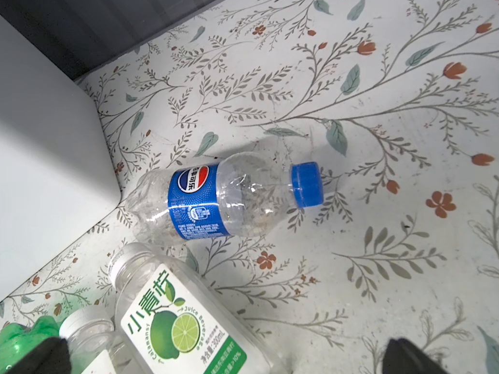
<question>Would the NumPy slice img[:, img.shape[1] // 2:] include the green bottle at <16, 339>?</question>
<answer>no</answer>
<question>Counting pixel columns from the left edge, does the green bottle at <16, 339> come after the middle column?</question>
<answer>no</answer>
